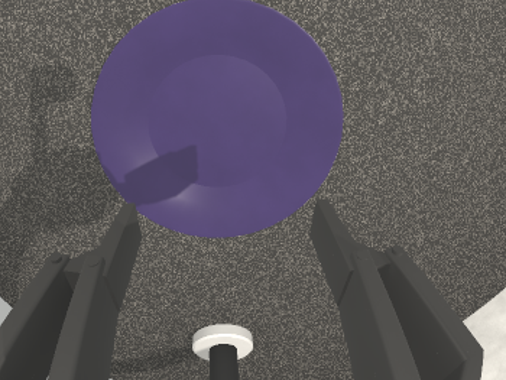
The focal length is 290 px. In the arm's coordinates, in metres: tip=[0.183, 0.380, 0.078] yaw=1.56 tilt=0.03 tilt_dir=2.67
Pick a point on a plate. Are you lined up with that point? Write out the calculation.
Plate: at (217, 117)
Spot straight below the gripper: (219, 128)
Offset right in the picture ≈ -0.001 m
Offset up in the picture ≈ 0.009 m
Picture right, in the arm's axes = (cos(yaw), sin(yaw)) = (cos(1.56), sin(1.56)) = (0.011, 1.000)
Picture up, in the arm's axes = (-sin(yaw), cos(yaw)) = (-1.000, 0.011)
Move = offset right × picture right + offset up × picture up = -0.001 × (0.011, 1.000) + 0.009 × (-1.000, 0.011) = (-0.009, -0.001) m
New position = tip + move = (0.183, 0.380) + (-0.009, -0.001) = (0.174, 0.379) m
Length of the move = √((-0.009)² + (-0.001)²) = 0.009 m
Lined up (within 0.02 m)? 0.009 < 0.02, so yes
